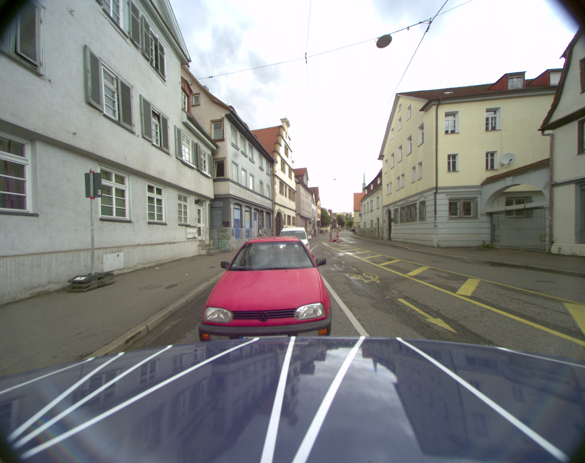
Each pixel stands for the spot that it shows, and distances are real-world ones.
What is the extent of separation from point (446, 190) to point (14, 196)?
21914mm

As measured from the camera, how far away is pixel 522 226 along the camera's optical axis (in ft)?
35.7

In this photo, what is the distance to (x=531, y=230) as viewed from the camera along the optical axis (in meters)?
10.4

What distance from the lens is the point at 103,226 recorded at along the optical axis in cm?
638

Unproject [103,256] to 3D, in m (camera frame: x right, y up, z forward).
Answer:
(-5.75, -0.68, 6.23)

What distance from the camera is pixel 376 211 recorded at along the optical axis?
22.8 m

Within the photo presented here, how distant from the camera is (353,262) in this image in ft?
28.9

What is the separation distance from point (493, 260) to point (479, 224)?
1026 cm

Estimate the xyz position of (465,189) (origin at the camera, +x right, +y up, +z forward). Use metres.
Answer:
(12.50, 3.24, 14.92)

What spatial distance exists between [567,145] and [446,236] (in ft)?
27.1

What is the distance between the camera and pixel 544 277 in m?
6.29

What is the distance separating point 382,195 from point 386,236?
4161 millimetres

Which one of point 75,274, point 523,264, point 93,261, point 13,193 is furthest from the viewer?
point 523,264

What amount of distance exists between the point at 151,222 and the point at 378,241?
16.7m

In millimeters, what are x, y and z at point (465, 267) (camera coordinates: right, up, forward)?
(6424, -1264, 7689)

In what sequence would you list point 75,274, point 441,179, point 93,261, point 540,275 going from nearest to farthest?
1. point 75,274
2. point 93,261
3. point 540,275
4. point 441,179

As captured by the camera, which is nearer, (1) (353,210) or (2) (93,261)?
(2) (93,261)

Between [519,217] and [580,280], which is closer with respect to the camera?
[580,280]

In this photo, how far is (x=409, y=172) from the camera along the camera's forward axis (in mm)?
16453

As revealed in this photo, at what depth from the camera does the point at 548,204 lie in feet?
31.5

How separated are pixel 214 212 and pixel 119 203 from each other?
738cm

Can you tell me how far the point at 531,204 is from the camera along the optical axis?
10.5m

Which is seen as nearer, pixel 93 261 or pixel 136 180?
pixel 93 261
